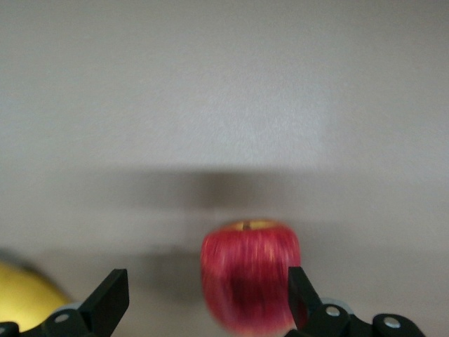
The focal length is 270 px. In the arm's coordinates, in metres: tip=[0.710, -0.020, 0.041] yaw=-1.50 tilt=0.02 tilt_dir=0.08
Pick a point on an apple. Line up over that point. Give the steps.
Apple: at (250, 274)
Where the gripper would land: (209, 274)
Offset right in the image ≈ 0.024 m
Offset up in the image ≈ 0.003 m
Image right, in the arm's axes = (cos(yaw), sin(yaw)) = (cos(-1.50), sin(-1.50)) = (0.071, -0.997)
Image up, in the arm's axes = (-sin(yaw), cos(yaw)) = (0.997, 0.071)
Move = offset right × image right + offset up × image up = 0.024 × (0.071, -0.997) + 0.003 × (0.997, 0.071) = (0.005, -0.024) m
Target = tip + move = (0.710, -0.020) + (0.005, -0.024) = (0.715, -0.044) m
Distance to move = √(0.005² + (-0.024)²) = 0.025 m
Lined up before the move (within 0.02 m)? 0.025 ≥ 0.02, so no
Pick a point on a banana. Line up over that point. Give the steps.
Banana: at (24, 298)
Where the gripper would land: (209, 274)
Offset right in the image ≈ -0.131 m
Offset up in the image ≈ -0.026 m
Image right, in the arm's axes = (cos(yaw), sin(yaw)) = (cos(-1.50), sin(-1.50)) = (0.071, -0.997)
Image up, in the arm's axes = (-sin(yaw), cos(yaw)) = (0.997, 0.071)
Move = offset right × image right + offset up × image up = -0.131 × (0.071, -0.997) + (-0.026) × (0.997, 0.071) = (-0.035, 0.129) m
Target = tip + move = (0.710, -0.020) + (-0.035, 0.129) = (0.675, 0.109) m
Distance to move = √((-0.035)² + 0.129²) = 0.134 m
Lined up before the move (within 0.02 m)? 0.134 ≥ 0.02, so no
